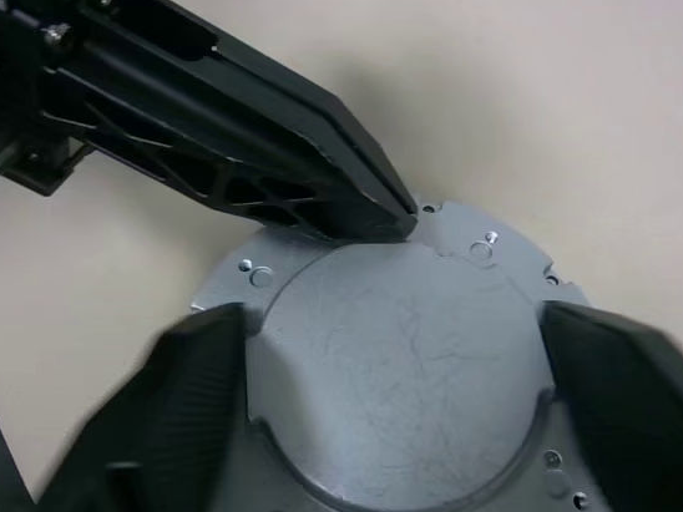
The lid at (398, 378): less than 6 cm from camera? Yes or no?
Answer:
no
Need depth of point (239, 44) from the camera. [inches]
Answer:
3.5
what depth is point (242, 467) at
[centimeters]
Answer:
8.4
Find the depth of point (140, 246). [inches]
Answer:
5.7
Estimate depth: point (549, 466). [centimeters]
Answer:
8.5
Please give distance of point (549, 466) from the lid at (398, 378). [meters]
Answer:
0.030
